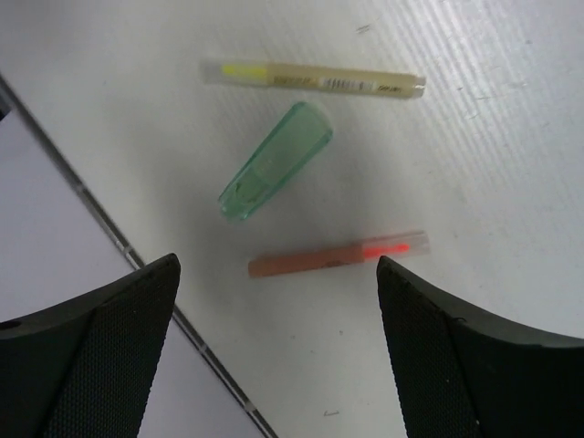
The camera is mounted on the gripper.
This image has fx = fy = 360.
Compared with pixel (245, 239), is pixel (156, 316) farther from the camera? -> No.
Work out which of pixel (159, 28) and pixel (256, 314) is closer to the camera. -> Pixel (159, 28).
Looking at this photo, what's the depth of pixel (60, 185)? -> 9.6 inches.
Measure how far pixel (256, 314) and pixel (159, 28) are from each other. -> 7.5 inches.
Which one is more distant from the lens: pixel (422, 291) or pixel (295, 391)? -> Pixel (295, 391).
